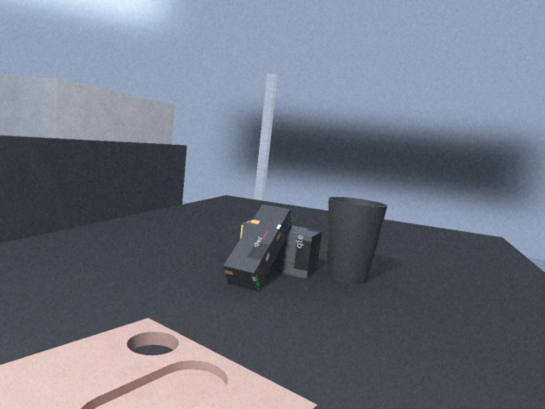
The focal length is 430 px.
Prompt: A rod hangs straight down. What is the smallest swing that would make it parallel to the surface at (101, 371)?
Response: around 90 deg

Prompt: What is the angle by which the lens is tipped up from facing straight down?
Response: around 82 deg

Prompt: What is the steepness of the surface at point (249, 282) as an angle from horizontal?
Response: around 57 deg

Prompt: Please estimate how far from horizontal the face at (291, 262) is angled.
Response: around 90 deg

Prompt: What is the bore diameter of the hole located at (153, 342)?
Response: around 4.0 centimetres

